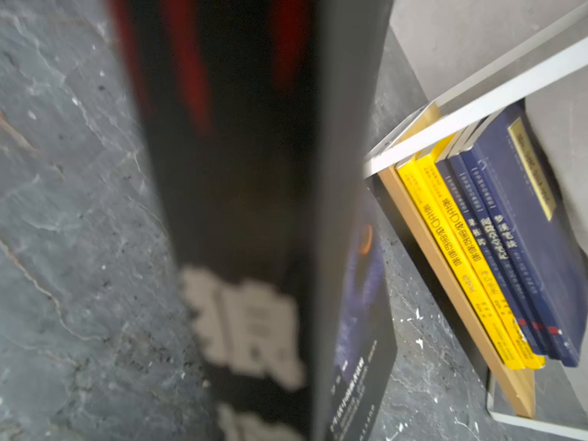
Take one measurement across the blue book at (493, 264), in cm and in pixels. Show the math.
Real size: about 18.2 cm
Endpoints: (440, 159), (540, 355)
Size in the image = sqrt((540 - 440)^2 + (355 - 159)^2) = 220 px
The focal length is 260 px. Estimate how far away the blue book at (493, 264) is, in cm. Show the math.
Distance = focal length * real size / size in the image = 260 * 18.2 / 220 = 21.5 cm
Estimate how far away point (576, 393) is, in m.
0.513
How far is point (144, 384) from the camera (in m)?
0.113
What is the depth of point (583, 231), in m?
0.417
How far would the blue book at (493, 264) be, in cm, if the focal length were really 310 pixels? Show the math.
Distance = focal length * real size / size in the image = 310 * 18.2 / 220 = 25.6 cm
